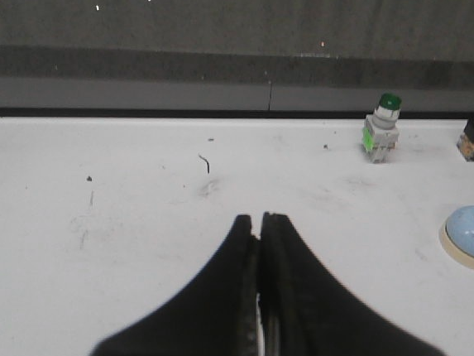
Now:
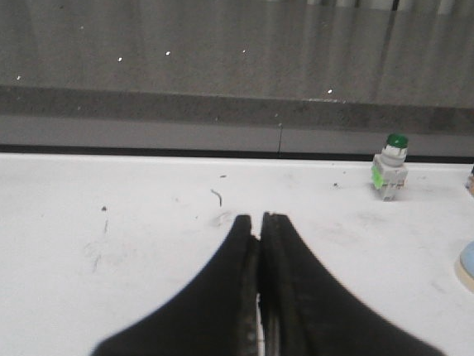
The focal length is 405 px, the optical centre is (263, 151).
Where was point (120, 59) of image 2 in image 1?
[97, 7]
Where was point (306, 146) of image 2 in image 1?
[297, 104]
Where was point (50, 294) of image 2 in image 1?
[39, 271]
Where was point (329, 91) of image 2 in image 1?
[322, 44]
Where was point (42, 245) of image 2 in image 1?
[28, 218]
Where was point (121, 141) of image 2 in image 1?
[103, 101]
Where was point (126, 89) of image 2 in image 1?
[103, 47]
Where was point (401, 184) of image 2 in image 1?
[391, 146]
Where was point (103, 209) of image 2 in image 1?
[88, 178]
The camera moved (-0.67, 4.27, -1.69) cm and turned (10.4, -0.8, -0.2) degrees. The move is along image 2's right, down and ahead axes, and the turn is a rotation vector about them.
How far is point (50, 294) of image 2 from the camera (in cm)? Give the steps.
In image 1: (39, 271)
Lens distortion: small
With the camera's turn undone = (39, 271) rotated by (-10.4, 0.8, 0.2) degrees = (29, 354)
Parallax in y = 354 - 294 = 60 px
Pixels from centre = 354 - 151 = 203 px
Depth = (focal length * move down - pixels from centre * move ahead) / parallax = (405 * 4.27 - 203 * (-1.69)) / 60 = (1729.35 - (-343.07)) / 60 = 2072.42 / 60 = 34.5 cm
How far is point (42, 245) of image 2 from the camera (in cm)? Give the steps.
In image 1: (28, 218)
Lens distortion: small
With the camera's turn undone = (28, 218) rotated by (-10.4, 0.8, 0.2) degrees = (24, 295)
Parallax in y = 295 - 245 = 50 px
Pixels from centre = 295 - 151 = 144 px
Depth = (focal length * move down - pixels from centre * move ahead) / parallax = (405 * 4.27 - 144 * (-1.69)) / 50 = (1729.35 - (-243.36)) / 50 = 1972.71 / 50 = 39.5 cm
